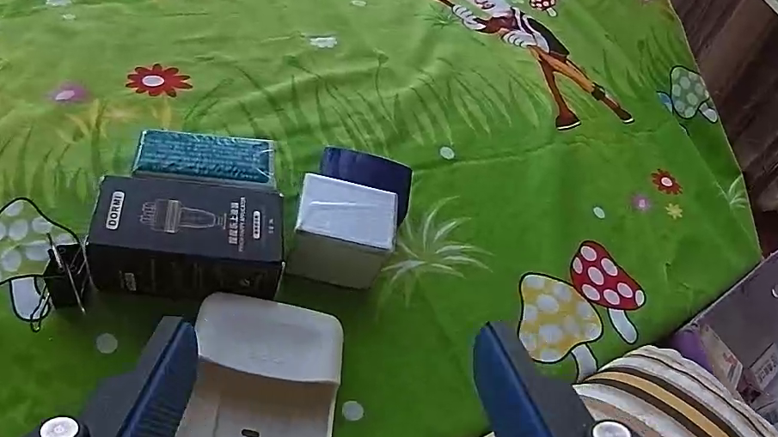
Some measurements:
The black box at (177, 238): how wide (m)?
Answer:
about 0.051m
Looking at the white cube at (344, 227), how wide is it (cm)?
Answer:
about 4.5cm
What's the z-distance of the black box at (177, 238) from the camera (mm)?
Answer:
about 211mm
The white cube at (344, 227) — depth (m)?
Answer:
about 0.234m
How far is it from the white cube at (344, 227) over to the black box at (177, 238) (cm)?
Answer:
about 7.3cm
